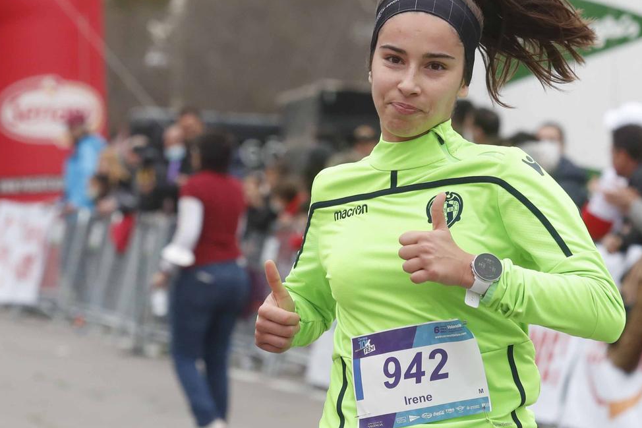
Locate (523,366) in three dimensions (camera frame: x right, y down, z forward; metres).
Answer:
(0.40, 0.31, 3.66)

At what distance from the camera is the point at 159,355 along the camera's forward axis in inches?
689

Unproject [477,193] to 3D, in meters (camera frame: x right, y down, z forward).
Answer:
(0.31, -0.04, 3.58)

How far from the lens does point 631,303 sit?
10.7m

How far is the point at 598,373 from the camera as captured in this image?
1117 cm

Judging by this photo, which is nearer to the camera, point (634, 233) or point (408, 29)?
point (408, 29)

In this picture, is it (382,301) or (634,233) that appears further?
(634,233)

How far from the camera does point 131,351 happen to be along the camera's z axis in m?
17.8

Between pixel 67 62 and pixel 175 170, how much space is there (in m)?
6.91

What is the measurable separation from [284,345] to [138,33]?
6619 cm

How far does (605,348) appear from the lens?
11086mm

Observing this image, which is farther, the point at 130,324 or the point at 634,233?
the point at 130,324

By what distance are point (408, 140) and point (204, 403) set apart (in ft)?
25.6

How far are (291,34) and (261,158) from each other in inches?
678

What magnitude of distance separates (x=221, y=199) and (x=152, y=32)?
194 feet

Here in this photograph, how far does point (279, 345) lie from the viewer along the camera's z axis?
3.71m

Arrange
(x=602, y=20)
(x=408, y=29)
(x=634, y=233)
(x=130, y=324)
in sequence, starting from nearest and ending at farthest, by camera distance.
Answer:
(x=408, y=29)
(x=634, y=233)
(x=602, y=20)
(x=130, y=324)

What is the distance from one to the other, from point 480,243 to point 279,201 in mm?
12189

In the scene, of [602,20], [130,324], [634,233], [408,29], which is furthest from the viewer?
[130,324]

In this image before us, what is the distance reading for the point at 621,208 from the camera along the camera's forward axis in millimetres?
10691

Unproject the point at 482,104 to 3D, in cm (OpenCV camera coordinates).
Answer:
(116, -79, 1325)

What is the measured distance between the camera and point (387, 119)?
3588 millimetres

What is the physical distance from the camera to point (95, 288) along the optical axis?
64.6 feet
